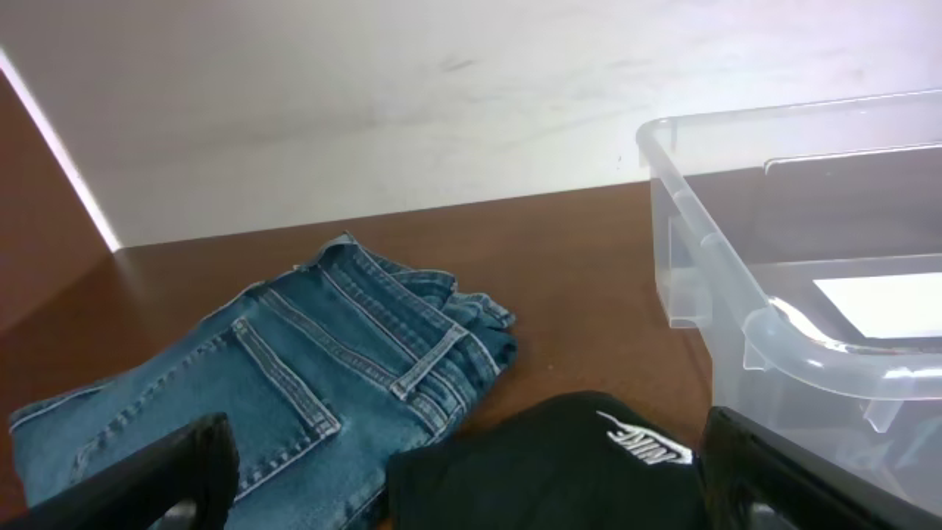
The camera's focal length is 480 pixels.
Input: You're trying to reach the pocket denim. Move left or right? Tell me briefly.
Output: From what I can see, left.
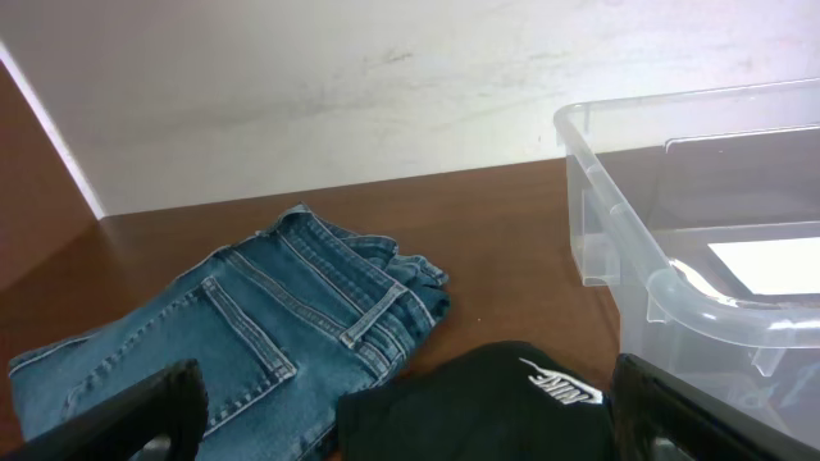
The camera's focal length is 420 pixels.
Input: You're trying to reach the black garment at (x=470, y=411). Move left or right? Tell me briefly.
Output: From what I can see, right.
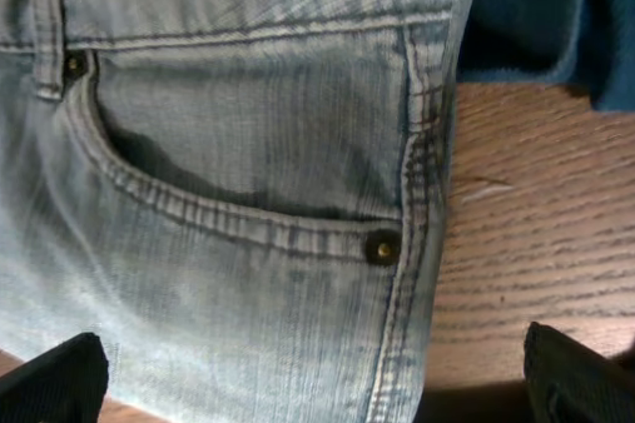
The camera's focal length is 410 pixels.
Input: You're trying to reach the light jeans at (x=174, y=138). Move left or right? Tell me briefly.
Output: From what I can see, left.
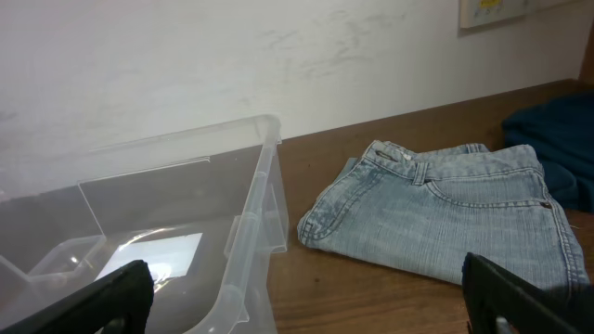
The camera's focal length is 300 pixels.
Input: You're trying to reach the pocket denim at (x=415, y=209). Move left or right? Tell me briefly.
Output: From what I can see, right.
